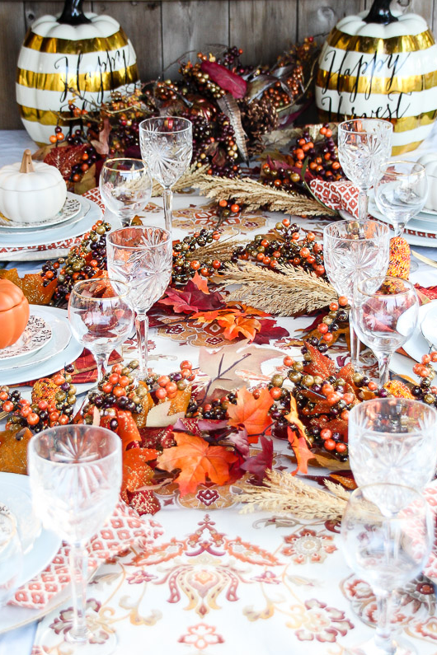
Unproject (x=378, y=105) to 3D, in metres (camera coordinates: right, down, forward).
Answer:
(0.36, -0.50, 1.98)

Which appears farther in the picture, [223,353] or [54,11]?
[54,11]

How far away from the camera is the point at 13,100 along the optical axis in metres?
2.40

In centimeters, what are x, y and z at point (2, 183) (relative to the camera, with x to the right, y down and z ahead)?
(-37, -25, 150)

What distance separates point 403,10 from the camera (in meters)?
2.30

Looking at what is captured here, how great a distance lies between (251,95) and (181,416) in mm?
1194

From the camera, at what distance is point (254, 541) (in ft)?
2.71

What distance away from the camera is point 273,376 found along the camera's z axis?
98cm

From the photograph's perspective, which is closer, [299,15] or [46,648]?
[46,648]

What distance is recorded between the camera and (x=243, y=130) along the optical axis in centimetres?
188

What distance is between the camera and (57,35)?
197cm

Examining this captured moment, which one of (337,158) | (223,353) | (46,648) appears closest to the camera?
(46,648)

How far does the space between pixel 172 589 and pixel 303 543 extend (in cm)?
14

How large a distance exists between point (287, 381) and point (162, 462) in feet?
0.80

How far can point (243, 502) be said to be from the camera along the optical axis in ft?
2.90

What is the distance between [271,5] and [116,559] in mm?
1856

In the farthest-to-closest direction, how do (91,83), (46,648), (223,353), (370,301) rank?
1. (91,83)
2. (223,353)
3. (370,301)
4. (46,648)

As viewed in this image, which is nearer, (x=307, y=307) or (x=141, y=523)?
(x=141, y=523)

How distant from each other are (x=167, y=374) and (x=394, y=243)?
439 mm

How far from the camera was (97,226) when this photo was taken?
1369mm

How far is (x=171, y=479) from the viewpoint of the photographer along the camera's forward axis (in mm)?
900

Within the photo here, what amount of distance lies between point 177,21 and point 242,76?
16.6 inches

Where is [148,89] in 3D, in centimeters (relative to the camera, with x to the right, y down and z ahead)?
(-16, -55, 204)
